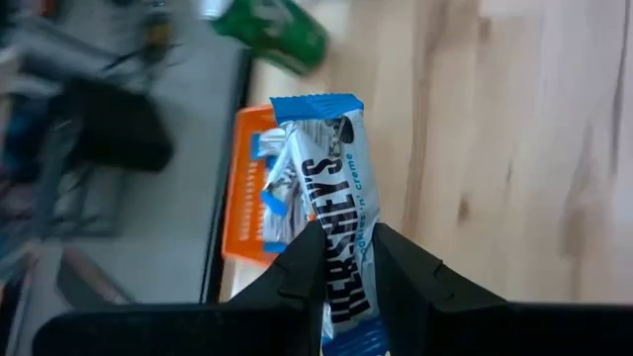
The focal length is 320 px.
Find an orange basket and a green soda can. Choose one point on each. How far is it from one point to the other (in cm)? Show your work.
Orange basket: pixel (242, 242), depth ~ 32.5 cm
Green soda can: pixel (269, 24), depth ~ 28.1 cm
Offset across the image ~ 20.4 cm
Depth offset = 32.5 - 28.1 = 4.4 cm
Straight-line distance = sqrt(offset across the image**2 + depth offset**2) = sqrt(20.4**2 + 4.4**2) = 20.9 cm
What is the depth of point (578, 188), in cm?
20.1
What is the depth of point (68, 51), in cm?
255.6
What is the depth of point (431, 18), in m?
0.278
